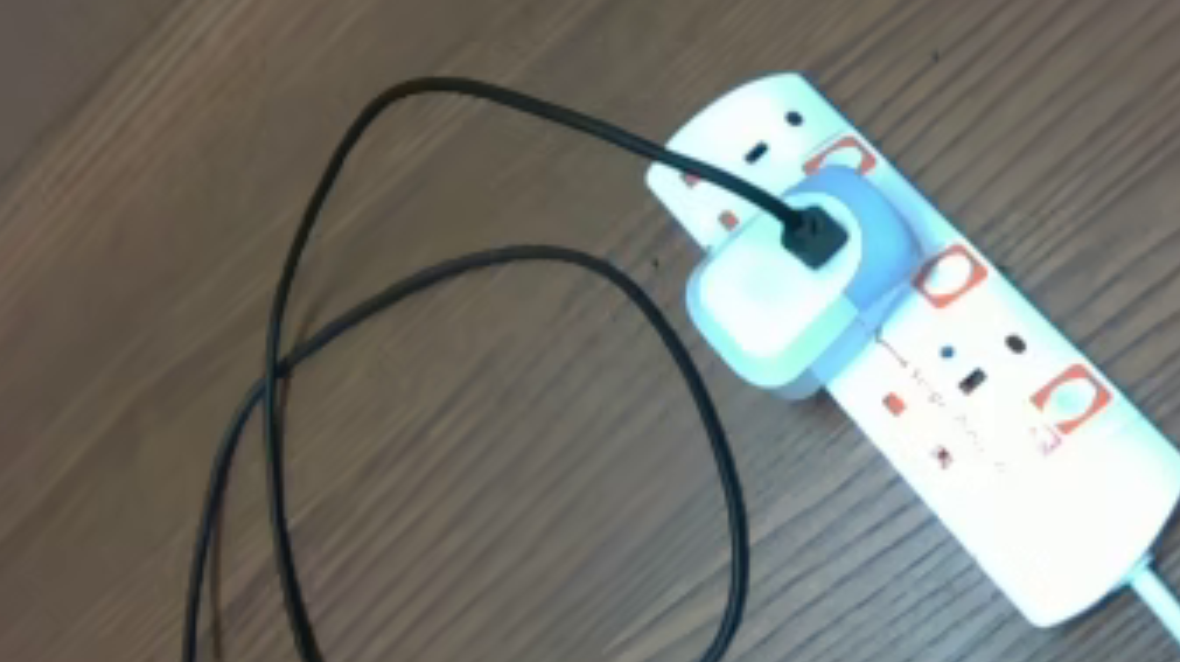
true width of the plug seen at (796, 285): 6.6 centimetres.
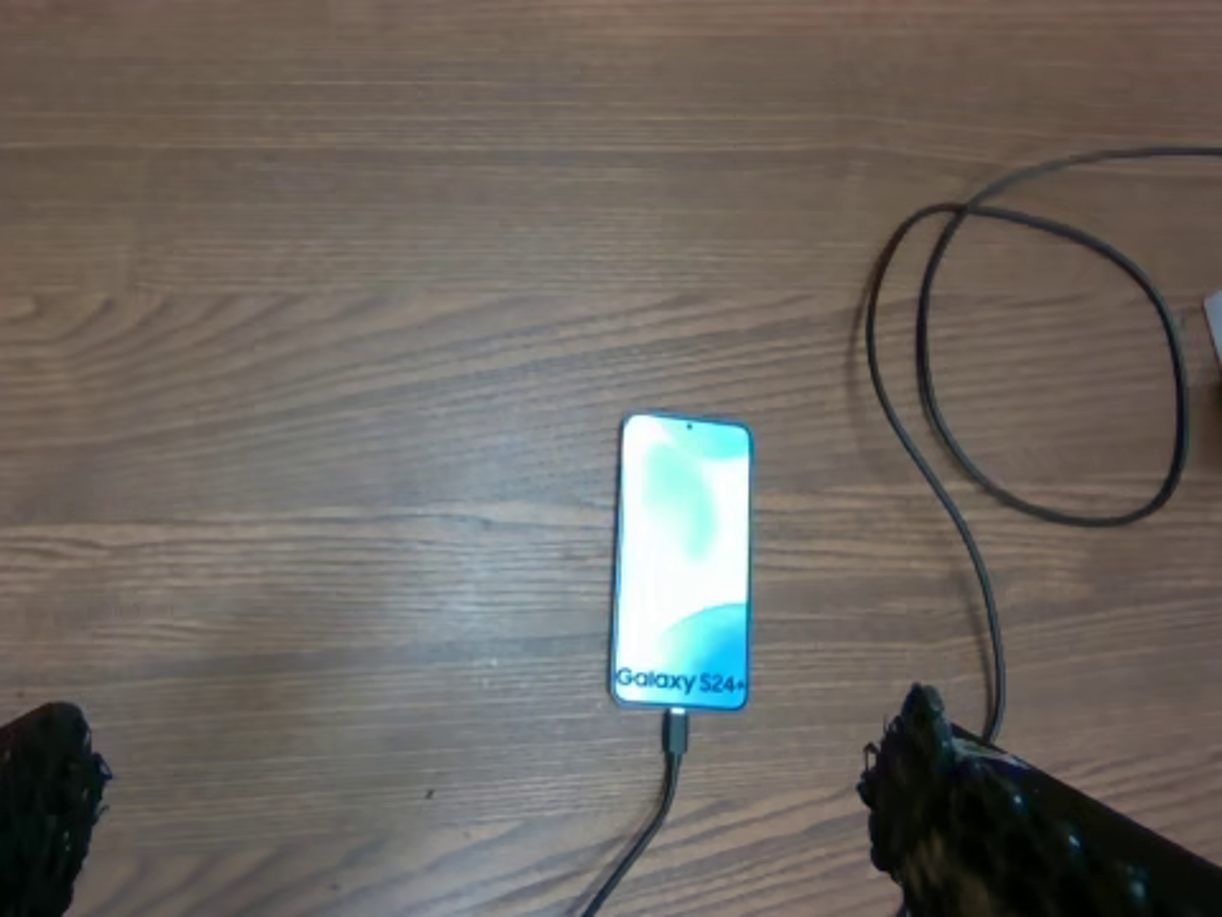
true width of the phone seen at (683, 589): 7.4 centimetres.
